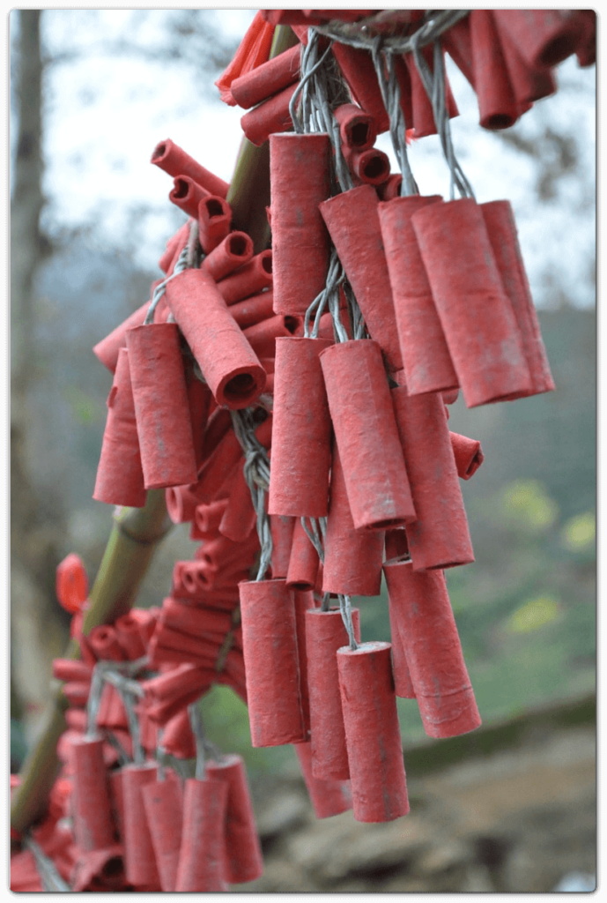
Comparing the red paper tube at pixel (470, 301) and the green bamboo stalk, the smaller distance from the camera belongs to the red paper tube.
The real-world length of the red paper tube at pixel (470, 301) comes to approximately four centimetres.
